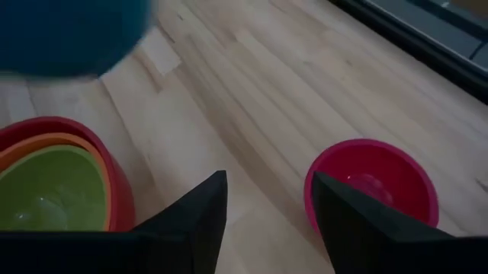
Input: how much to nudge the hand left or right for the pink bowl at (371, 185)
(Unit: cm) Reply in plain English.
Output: 12.2 cm to the right to line up with the pink bowl at (371, 185).
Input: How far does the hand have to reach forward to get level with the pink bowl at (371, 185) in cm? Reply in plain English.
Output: 12.8 cm more.
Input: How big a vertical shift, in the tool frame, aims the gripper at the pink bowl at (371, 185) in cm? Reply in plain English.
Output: I'd say 8.1 cm down.
